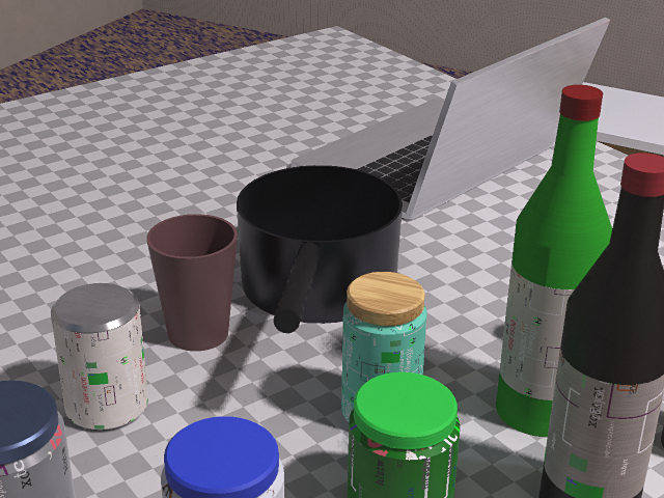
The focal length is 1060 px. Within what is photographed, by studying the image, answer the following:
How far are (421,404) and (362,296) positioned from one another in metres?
0.118

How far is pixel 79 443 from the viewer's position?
0.905 metres

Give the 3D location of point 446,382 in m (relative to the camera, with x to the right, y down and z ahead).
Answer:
(0.106, 0.123, 0.986)

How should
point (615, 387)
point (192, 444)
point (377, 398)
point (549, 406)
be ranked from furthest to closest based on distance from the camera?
point (549, 406), point (377, 398), point (615, 387), point (192, 444)

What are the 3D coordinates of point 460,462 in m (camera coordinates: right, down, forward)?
(0.107, 0.178, 0.892)

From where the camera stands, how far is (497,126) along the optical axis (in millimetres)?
1265

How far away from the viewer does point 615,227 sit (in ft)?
2.355

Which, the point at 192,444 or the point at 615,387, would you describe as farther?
the point at 615,387

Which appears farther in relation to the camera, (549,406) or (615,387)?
(549,406)

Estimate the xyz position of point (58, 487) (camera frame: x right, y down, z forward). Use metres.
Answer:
(-0.199, 0.173, 0.769)

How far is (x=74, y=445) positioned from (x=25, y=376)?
0.384ft

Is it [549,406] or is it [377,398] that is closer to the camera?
[377,398]

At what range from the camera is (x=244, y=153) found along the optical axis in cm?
141.2

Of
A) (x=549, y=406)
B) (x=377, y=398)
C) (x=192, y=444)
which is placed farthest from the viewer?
(x=549, y=406)

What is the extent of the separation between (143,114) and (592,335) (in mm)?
942

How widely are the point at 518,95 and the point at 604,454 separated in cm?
58.3

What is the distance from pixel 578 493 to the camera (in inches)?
31.39

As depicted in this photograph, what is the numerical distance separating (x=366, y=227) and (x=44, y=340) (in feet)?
1.206

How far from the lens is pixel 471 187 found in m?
1.322

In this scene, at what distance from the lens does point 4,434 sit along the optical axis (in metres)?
0.737

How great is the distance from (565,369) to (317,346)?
12.69 inches

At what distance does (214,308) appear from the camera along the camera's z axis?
39.36 inches

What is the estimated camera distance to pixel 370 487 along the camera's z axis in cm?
79.3
